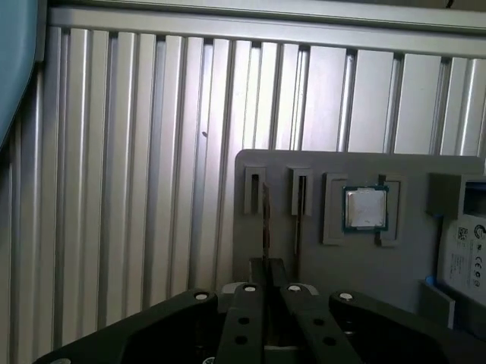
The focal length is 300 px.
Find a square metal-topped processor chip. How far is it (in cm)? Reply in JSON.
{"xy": [366, 208], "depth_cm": 23.8}
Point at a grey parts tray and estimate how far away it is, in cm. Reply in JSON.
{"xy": [334, 265], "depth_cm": 25.5}
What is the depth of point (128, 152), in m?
0.255
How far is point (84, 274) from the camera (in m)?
0.265
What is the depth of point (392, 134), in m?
0.251
